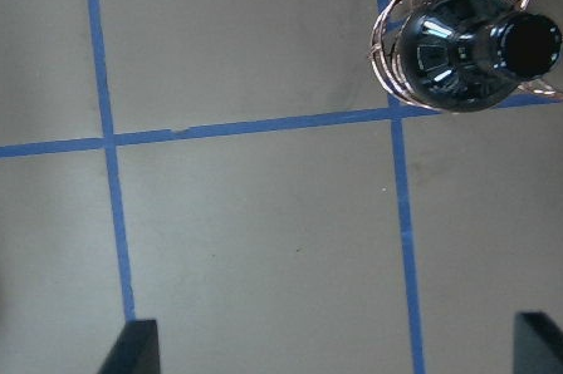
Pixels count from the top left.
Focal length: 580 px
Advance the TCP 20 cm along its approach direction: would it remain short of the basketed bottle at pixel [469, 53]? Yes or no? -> No
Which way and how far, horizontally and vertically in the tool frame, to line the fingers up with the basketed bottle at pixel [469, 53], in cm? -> 7.4 cm to the right; 7.7 cm up
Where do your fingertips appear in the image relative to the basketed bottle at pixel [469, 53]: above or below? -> Below
